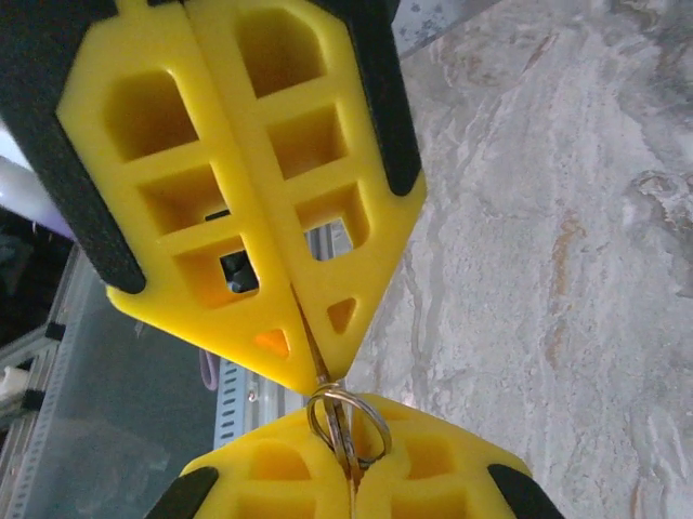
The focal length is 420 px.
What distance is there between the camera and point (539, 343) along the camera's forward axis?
0.300m

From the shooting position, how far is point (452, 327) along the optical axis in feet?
1.119

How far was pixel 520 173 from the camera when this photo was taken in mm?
371

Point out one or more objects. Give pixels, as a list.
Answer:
- small wire ring [347,420]

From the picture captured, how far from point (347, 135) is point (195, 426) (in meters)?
0.462

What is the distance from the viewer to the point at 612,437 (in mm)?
253

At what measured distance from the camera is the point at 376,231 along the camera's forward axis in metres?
0.066

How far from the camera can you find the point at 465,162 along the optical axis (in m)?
0.409

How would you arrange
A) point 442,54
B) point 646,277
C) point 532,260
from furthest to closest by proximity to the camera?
point 442,54 > point 532,260 > point 646,277

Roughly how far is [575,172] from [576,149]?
0.023m

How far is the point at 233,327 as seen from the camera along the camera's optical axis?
66 mm

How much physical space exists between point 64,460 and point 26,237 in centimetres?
247.9

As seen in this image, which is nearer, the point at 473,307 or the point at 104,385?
the point at 473,307

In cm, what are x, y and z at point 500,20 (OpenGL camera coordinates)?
(17.2, 27.1, -47.3)

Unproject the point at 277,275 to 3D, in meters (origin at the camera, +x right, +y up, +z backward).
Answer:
(-0.011, -0.002, -0.065)

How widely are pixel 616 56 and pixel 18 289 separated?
2.935 m

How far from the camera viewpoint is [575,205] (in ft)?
1.083

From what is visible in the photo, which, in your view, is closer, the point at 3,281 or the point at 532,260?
the point at 532,260
